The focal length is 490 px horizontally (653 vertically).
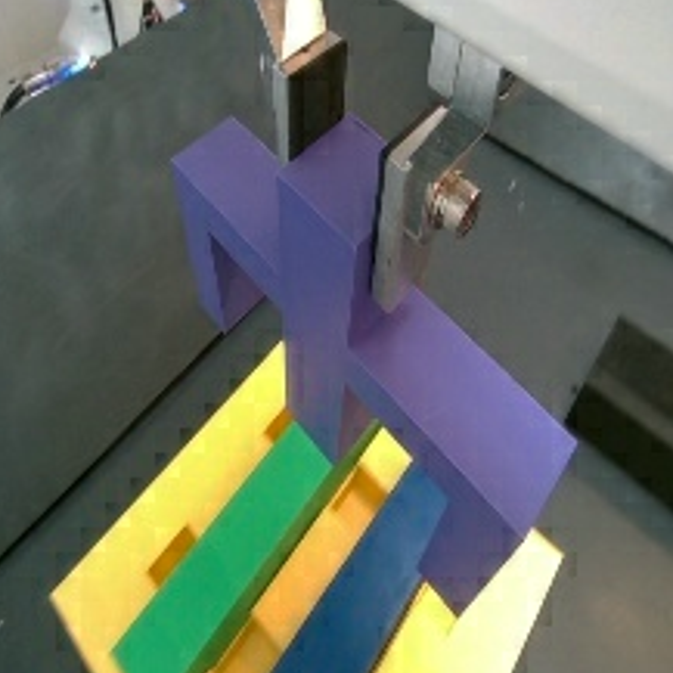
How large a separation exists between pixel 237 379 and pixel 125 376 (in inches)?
3.76

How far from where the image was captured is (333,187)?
5.31 inches

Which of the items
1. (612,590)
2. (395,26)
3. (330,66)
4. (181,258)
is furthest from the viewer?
(395,26)

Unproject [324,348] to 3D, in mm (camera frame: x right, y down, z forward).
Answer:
(-4, 3, 162)

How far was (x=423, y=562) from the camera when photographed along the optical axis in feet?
0.627

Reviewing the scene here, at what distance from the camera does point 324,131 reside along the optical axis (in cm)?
14.5

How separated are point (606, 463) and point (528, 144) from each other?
0.317 metres

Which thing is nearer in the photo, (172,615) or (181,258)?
(172,615)

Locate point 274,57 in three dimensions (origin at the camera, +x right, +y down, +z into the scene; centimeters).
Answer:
(-1.6, -5.5, 12.7)

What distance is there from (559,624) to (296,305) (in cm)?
29.7

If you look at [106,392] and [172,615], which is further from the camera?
[106,392]

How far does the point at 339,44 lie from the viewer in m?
0.134

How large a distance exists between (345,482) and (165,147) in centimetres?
27.1

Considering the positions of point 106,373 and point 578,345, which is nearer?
point 106,373

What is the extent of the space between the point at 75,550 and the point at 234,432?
0.469 feet

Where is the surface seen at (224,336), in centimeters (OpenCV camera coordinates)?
(-10.8, 0.0, 46.4)

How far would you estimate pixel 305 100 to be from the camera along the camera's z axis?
5.24 inches

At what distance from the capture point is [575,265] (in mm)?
518

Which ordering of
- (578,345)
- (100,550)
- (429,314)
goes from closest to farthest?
(429,314) → (100,550) → (578,345)

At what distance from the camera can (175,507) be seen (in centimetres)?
32.5

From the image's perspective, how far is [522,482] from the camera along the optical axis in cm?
13.7

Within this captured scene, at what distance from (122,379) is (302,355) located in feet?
0.927

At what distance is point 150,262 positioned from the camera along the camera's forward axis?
418 millimetres
